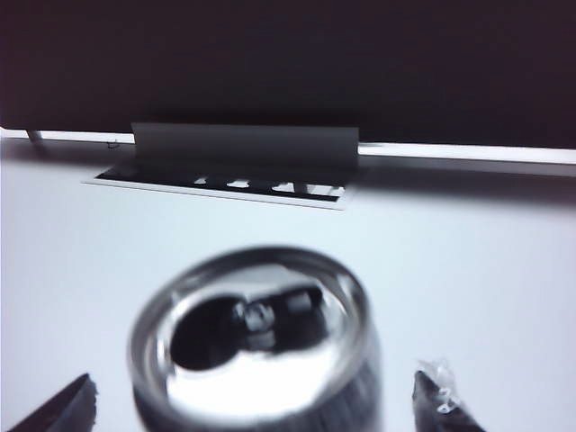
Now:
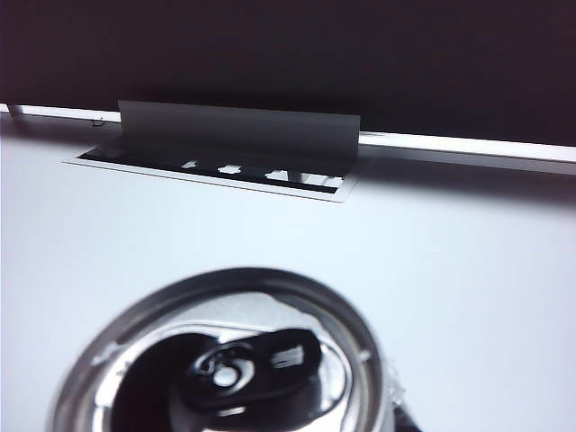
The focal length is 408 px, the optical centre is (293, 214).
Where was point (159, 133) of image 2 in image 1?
[171, 152]
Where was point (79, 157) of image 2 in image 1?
[97, 177]
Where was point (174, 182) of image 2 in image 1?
[186, 197]
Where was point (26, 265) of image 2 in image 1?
[51, 277]
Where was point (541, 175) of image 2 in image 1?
[536, 178]
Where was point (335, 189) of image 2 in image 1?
[337, 198]
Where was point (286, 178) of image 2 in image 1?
[292, 190]
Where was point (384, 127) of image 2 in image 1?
[382, 137]
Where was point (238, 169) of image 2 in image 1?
[247, 184]
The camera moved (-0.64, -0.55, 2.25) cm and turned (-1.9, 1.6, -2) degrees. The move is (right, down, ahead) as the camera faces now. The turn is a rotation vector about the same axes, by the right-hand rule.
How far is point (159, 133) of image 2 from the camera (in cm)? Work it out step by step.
Same point in image 1: (171, 152)
Lens distortion: small
Without the rotation = (171, 152) rotated by (1.9, -1.6, 2) degrees = (160, 133)
Disparity in x = 160 - 159 = 1 px, too small to triangulate
Depth ≈ 58.8 cm
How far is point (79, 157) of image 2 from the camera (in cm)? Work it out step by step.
Same point in image 1: (97, 177)
Lens distortion: small
Without the rotation = (97, 177) rotated by (1.9, -1.6, 2) degrees = (84, 156)
Disparity in x = 84 - 79 = 5 px, too small to triangulate
Depth ≈ 56.0 cm
